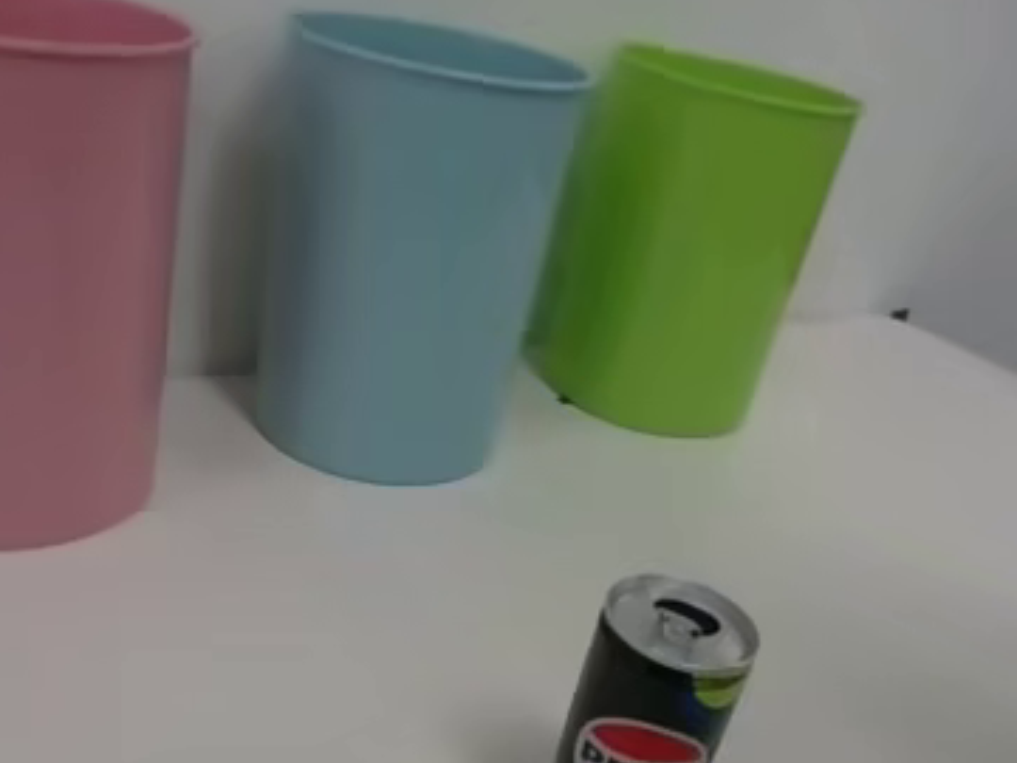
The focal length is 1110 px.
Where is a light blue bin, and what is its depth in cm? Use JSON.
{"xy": [411, 224], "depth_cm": 55.3}
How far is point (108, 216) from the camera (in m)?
0.455
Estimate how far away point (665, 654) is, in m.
0.354
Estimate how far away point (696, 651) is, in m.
0.359
